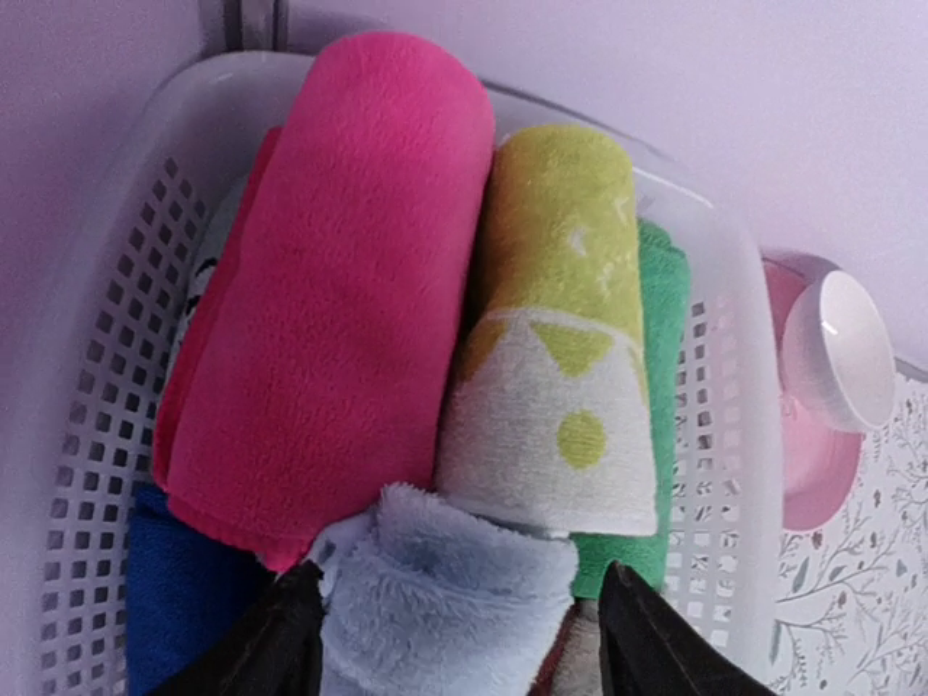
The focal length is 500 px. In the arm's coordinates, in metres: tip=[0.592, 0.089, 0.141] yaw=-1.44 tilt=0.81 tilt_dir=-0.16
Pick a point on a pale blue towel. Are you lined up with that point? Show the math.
Pale blue towel: pixel (442, 602)
Where the gripper would land, going straight down: (451, 585)
Error right in the picture ≈ -0.003 m
Error up in the picture ≈ -0.004 m
Picture right, in the arm's axes = (cos(yaw), sin(yaw)) = (cos(-1.44), sin(-1.44)) = (0.130, -0.991)
Picture up, in the arm's axes = (-sin(yaw), cos(yaw)) = (0.991, 0.130)
Move = error right × picture right + error up × picture up = -0.003 × (0.130, -0.991) + (-0.004) × (0.991, 0.130) = (-0.004, 0.002) m
Target = tip + move = (0.592, 0.089) + (-0.004, 0.002) = (0.588, 0.091) m
Distance to move = √((-0.004)² + 0.002²) = 0.004 m
Lined up (within 0.02 m)? 0.004 < 0.02, so yes
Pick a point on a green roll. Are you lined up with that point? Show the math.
Green roll: pixel (660, 363)
Where the gripper would land, going straight down: (451, 585)
Error right in the picture ≈ 0.101 m
Error up in the picture ≈ 0.071 m
Picture right, in the arm's axes = (cos(yaw), sin(yaw)) = (cos(-1.44), sin(-1.44)) = (0.130, -0.991)
Picture up, in the arm's axes = (-sin(yaw), cos(yaw)) = (0.991, 0.130)
Move = error right × picture right + error up × picture up = 0.101 × (0.130, -0.991) + 0.071 × (0.991, 0.130) = (0.083, -0.091) m
Target = tip + move = (0.592, 0.089) + (0.083, -0.091) = (0.675, -0.002) m
Distance to move = √(0.083² + (-0.091)²) = 0.123 m
Lined up (within 0.02 m)? 0.123 ≥ 0.02, so no
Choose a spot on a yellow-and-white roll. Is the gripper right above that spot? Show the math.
Yellow-and-white roll: pixel (558, 334)
Where the gripper would land, going straight down: (451, 585)
Error right in the picture ≈ 0.032 m
Error up in the picture ≈ 0.063 m
Picture right, in the arm's axes = (cos(yaw), sin(yaw)) = (cos(-1.44), sin(-1.44)) = (0.130, -0.991)
Picture up, in the arm's axes = (-sin(yaw), cos(yaw)) = (0.991, 0.130)
Move = error right × picture right + error up × picture up = 0.032 × (0.130, -0.991) + 0.063 × (0.991, 0.130) = (0.067, -0.024) m
Target = tip + move = (0.592, 0.089) + (0.067, -0.024) = (0.659, 0.065) m
Distance to move = √(0.067² + (-0.024)²) = 0.071 m
Lined up (within 0.02 m)? 0.071 ≥ 0.02, so no
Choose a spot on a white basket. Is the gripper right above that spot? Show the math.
White basket: pixel (87, 421)
Where the gripper would land, going straight down: (451, 585)
Error right in the picture ≈ -0.108 m
Error up in the picture ≈ 0.036 m
Picture right, in the arm's axes = (cos(yaw), sin(yaw)) = (cos(-1.44), sin(-1.44)) = (0.130, -0.991)
Picture up, in the arm's axes = (-sin(yaw), cos(yaw)) = (0.991, 0.130)
Move = error right × picture right + error up × picture up = -0.108 × (0.130, -0.991) + 0.036 × (0.991, 0.130) = (0.022, 0.112) m
Target = tip + move = (0.592, 0.089) + (0.022, 0.112) = (0.614, 0.201) m
Distance to move = √(0.022² + 0.112²) = 0.114 m
Lined up (within 0.02 m)? 0.114 ≥ 0.02, so no
